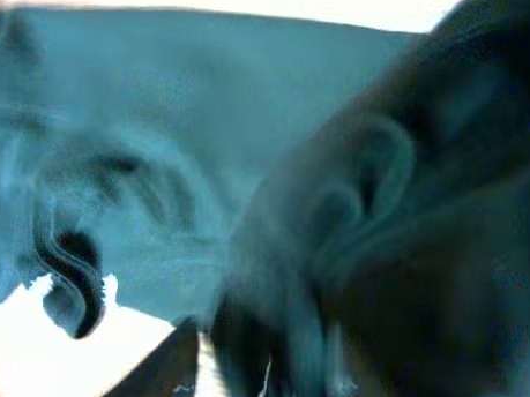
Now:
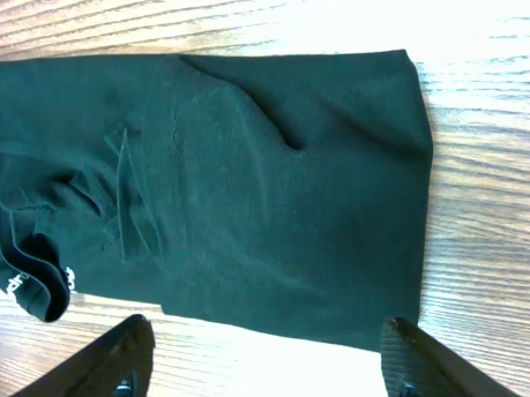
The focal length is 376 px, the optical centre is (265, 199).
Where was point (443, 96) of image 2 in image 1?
out of view
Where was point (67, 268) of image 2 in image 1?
[109, 275]
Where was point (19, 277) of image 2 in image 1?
[49, 277]
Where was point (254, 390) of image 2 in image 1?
out of view
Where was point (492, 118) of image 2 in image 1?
out of view
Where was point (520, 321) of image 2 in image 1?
out of view
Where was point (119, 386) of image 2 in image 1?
on the gripper
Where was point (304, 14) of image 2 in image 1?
out of view
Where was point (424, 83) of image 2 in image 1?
out of view
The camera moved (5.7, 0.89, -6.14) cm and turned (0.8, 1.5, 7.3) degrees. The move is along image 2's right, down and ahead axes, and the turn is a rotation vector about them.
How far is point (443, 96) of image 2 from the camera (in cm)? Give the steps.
Same point in image 1: out of view, so can't triangulate
Depth ≈ 18.3 cm
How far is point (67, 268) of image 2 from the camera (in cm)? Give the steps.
Same point in image 1: (109, 275)
Lens distortion: small
Corrected for the turn = (109, 275) rotated by (-0.8, -1.5, -7.3) degrees = (108, 301)
Disparity in x = 108 - 67 = 41 px
Pixels from centre = 108 - 265 = -157 px
Depth = (focal length * move right - pixels from centre * move ahead) / disparity = (376 * 5.7 - (-157) * (-6.14)) / 41 = (2143.2 - 963.98) / 41 = 1179.22 / 41 = 28.8 cm
